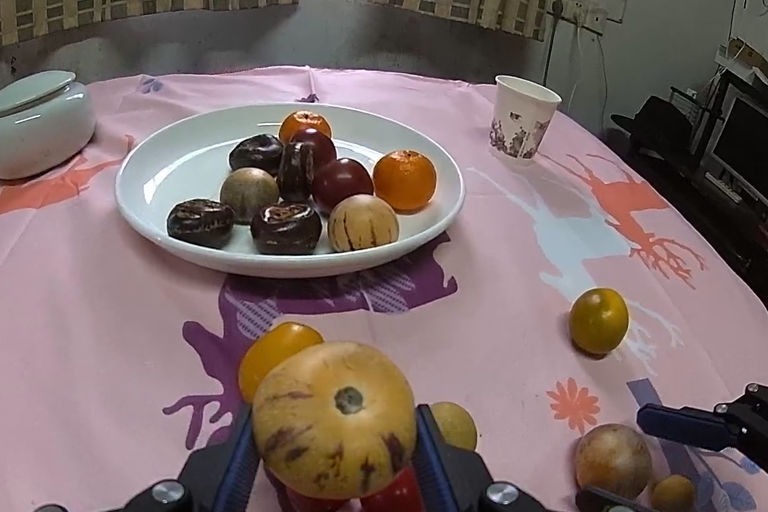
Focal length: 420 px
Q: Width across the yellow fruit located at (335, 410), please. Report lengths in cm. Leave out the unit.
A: 4.2
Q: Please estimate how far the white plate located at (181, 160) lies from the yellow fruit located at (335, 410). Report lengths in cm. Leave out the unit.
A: 29.1
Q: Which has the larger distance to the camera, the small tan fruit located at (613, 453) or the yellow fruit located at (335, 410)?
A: small tan fruit
